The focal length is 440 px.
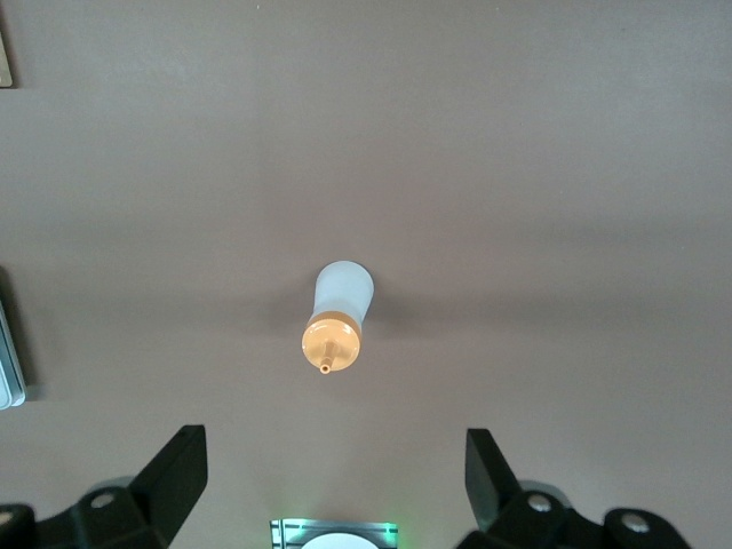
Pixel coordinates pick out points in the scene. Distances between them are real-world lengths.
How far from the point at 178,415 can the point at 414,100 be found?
1.713 ft

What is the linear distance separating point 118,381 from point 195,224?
0.851ft

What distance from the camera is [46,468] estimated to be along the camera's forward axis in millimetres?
659

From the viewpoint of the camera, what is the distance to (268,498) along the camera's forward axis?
0.664m

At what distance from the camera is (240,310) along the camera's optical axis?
1.860ft

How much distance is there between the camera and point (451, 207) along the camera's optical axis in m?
0.516

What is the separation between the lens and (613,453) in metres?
0.618

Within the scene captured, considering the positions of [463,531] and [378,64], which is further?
[463,531]

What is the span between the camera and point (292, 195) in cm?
51.8

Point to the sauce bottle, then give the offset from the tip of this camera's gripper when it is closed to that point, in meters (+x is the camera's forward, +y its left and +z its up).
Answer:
[339, 315], offset (0.246, 0.017, 0.024)

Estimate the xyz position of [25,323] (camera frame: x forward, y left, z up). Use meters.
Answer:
(0.583, 0.457, -0.062)

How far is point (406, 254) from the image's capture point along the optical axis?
53.6 cm

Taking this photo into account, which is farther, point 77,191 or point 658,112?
point 77,191

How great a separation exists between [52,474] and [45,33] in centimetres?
60.5

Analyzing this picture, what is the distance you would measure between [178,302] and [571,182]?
0.499 metres

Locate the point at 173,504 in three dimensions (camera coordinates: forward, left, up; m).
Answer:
(0.125, 0.056, -0.065)

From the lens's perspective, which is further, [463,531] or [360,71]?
[463,531]

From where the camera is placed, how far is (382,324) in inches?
22.29
